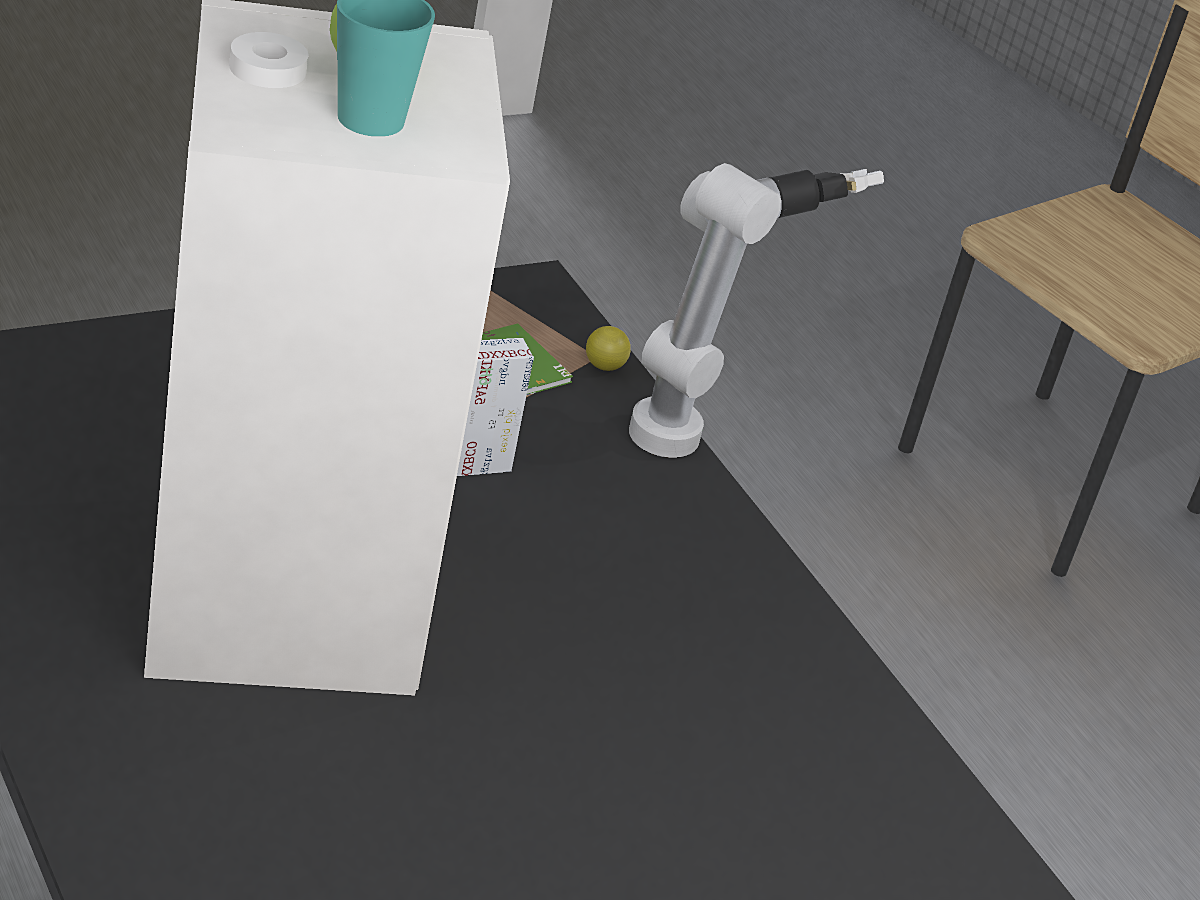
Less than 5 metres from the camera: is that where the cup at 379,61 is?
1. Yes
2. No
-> 1. Yes
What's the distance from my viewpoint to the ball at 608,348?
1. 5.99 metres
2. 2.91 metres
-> 2. 2.91 metres
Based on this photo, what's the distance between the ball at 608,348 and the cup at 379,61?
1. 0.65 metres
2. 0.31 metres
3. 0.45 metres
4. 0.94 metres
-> 4. 0.94 metres
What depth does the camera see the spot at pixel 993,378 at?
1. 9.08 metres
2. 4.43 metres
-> 2. 4.43 metres
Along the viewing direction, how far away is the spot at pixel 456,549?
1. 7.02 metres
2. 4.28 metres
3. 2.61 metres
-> 3. 2.61 metres
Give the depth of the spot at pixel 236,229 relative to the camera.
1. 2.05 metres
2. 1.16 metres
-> 1. 2.05 metres
